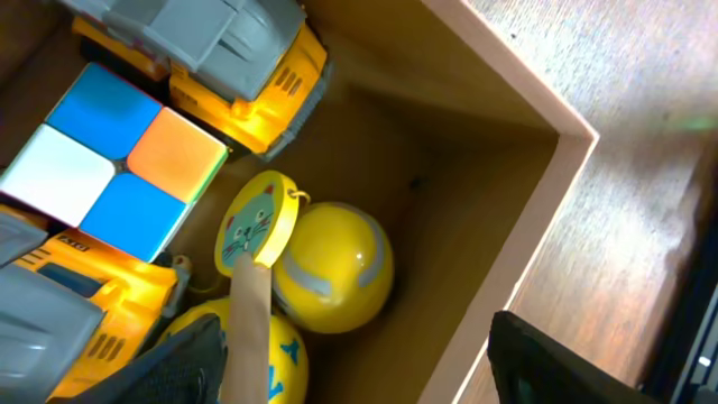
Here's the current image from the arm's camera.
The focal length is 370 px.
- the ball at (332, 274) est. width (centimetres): 5
